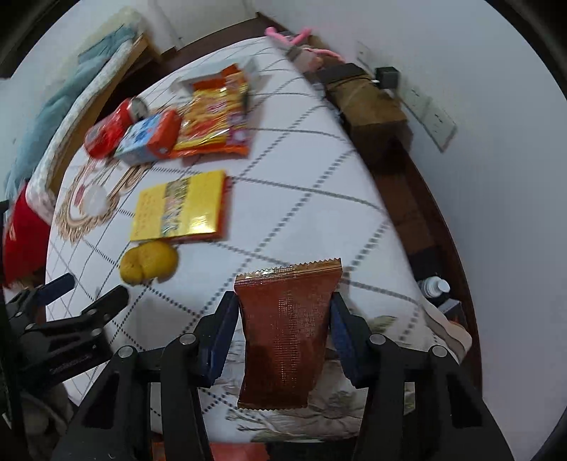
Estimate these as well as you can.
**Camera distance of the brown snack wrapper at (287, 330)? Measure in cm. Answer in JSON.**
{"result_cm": 10.3}

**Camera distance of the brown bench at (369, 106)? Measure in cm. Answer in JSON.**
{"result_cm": 44.4}

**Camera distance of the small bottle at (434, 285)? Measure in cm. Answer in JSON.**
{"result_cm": 37.0}

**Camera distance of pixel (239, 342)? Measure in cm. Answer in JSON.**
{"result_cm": 13.4}

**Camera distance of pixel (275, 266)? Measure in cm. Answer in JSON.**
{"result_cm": 14.7}

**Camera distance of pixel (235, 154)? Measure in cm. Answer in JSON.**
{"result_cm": 18.4}

